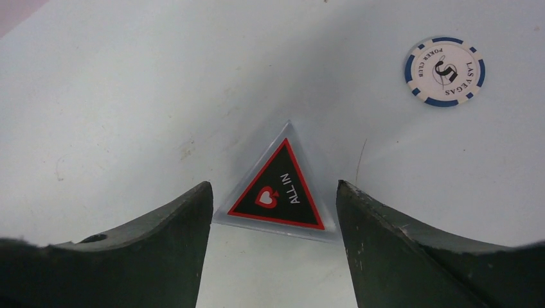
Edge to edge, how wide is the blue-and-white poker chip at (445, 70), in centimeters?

4.0 cm

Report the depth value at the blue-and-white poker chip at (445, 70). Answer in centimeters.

15.0 cm

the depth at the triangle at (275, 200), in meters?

0.149 m

